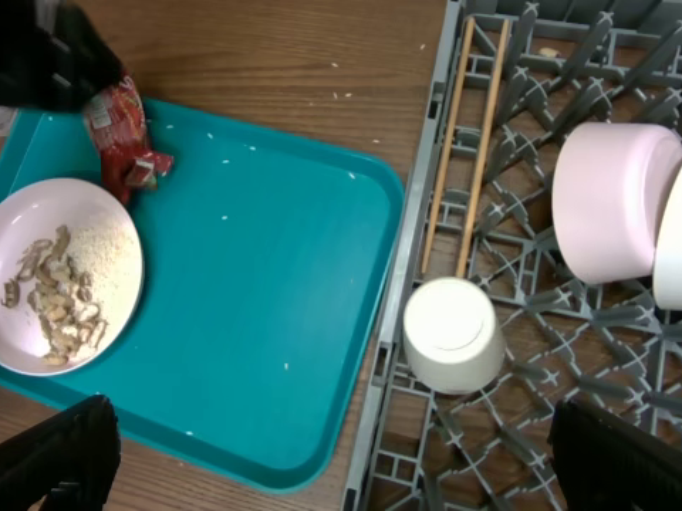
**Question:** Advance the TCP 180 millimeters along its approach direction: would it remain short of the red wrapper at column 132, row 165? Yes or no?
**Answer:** yes

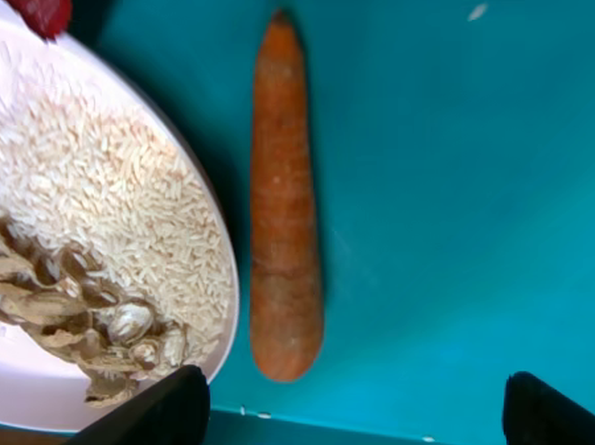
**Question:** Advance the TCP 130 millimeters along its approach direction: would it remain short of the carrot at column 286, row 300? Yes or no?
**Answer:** no

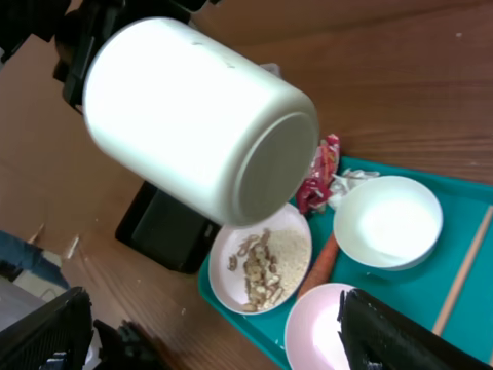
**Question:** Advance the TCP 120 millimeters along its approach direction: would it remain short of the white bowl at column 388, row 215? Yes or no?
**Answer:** yes

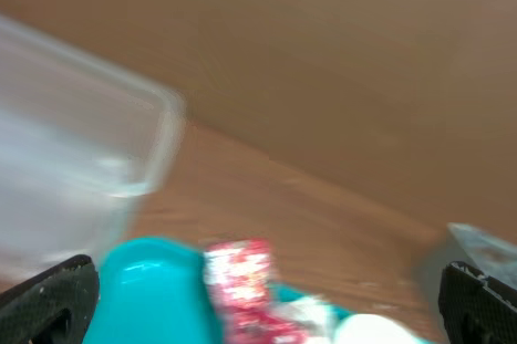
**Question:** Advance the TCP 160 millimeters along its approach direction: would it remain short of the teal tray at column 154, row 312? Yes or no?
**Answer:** no

